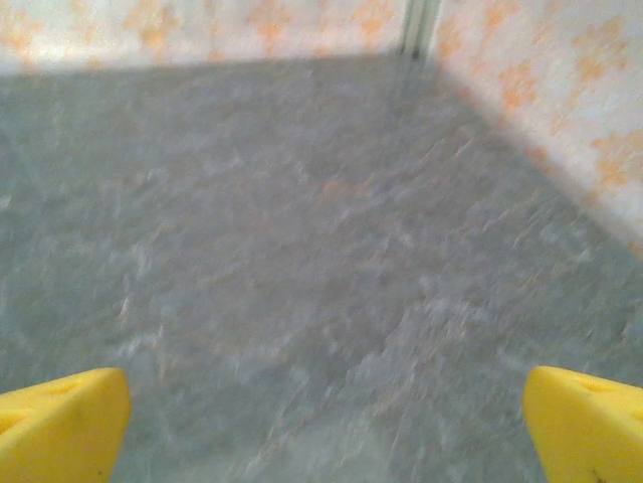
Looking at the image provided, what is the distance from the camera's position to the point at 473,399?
21.2cm

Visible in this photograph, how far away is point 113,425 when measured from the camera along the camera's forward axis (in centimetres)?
8.7

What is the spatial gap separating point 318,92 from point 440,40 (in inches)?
8.61

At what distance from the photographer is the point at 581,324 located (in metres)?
0.252

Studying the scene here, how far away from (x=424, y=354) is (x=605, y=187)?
0.252 metres

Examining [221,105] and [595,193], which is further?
[221,105]

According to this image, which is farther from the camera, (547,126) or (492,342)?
(547,126)

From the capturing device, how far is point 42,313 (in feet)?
0.749

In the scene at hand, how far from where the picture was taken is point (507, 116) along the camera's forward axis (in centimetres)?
44.3

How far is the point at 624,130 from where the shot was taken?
32.4cm

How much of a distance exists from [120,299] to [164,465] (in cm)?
10.3

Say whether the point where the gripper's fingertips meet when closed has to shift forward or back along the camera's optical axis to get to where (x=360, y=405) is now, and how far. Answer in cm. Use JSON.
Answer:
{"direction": "forward", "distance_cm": 11.2}

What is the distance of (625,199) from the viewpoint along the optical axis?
0.332m

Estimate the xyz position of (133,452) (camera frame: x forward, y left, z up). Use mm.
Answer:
(182, 90, -100)

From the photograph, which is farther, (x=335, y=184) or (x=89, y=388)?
(x=335, y=184)

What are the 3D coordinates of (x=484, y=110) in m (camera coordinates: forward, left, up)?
(0.452, -0.184, 0.148)

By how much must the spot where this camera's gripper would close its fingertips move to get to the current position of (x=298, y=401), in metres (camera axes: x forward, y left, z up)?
(0.111, 0.014, -0.050)

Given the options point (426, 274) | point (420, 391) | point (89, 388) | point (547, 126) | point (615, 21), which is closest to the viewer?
point (89, 388)

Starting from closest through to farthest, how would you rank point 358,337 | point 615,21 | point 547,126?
point 358,337, point 615,21, point 547,126

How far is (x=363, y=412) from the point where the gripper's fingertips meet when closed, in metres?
0.125

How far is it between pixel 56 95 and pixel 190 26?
173 millimetres

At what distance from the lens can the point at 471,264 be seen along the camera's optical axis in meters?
0.282

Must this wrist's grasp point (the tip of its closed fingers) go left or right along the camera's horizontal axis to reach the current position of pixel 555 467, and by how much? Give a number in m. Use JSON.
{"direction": "right", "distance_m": 0.049}

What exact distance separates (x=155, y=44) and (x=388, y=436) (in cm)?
49.5

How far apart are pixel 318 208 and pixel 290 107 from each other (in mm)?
163

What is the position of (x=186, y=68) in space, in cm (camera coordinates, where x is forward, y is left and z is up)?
(46.6, 16.6, 20.2)

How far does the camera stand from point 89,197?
11.76 inches
